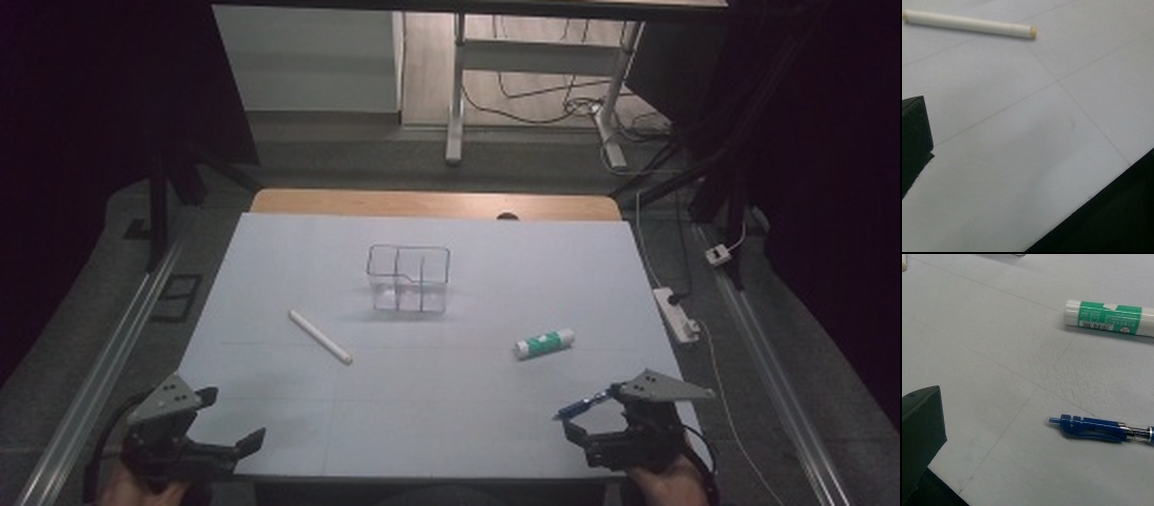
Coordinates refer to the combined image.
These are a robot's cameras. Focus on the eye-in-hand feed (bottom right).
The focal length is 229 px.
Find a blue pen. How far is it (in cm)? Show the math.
Location: (1095, 427)
Endpoints: (1106, 440), (1109, 420)
Apparent size = sqrt((1109 - 1106)^2 + (440 - 420)^2) = 20 px
Actual size: about 1.5 cm
Depth = focal length * actual size / apparent size = 229 * 1.5 / 20 = 17.2 cm
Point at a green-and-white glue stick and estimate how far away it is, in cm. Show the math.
Location: (1116, 318)
Endpoints: (1115, 332), (1119, 305)
Apparent size = sqrt((1119 - 1115)^2 + (332 - 305)^2) = 27 px
Actual size: about 2.6 cm
Depth = focal length * actual size / apparent size = 229 * 2.6 / 27 = 22.1 cm
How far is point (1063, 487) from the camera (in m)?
0.167
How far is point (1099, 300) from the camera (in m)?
0.262
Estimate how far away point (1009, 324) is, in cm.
25.9
